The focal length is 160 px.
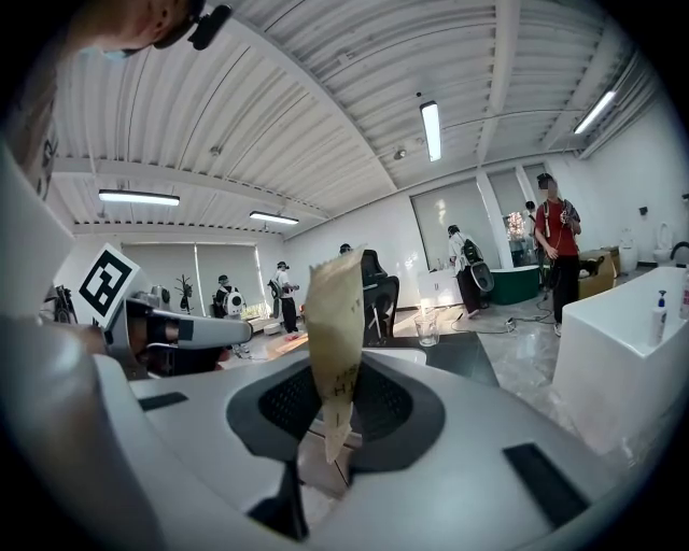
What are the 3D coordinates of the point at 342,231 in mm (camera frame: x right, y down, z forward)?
(16, -1057, 4229)

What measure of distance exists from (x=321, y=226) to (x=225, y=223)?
2.532 metres

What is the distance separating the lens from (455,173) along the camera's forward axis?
2.802 metres

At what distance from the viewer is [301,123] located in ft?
4.856

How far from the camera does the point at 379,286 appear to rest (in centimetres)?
90.9

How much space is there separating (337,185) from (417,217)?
1.893 metres

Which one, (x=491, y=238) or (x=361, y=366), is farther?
(x=491, y=238)

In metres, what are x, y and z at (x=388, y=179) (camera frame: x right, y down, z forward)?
(0.874, -1.769, 2.798)

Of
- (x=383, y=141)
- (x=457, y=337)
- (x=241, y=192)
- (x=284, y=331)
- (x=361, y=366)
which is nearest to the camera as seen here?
(x=361, y=366)

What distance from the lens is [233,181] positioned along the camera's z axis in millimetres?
2126

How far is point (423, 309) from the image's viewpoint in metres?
2.962

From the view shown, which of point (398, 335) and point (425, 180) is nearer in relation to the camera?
point (398, 335)

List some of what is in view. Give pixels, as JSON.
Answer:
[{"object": "tan paper wrapper", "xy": [336, 335]}]

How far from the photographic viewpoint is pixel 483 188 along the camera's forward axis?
2.562 m

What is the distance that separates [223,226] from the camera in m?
3.529

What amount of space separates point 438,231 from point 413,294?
1.488 metres

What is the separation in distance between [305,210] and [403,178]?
2.315 meters

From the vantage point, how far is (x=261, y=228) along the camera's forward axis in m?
4.350
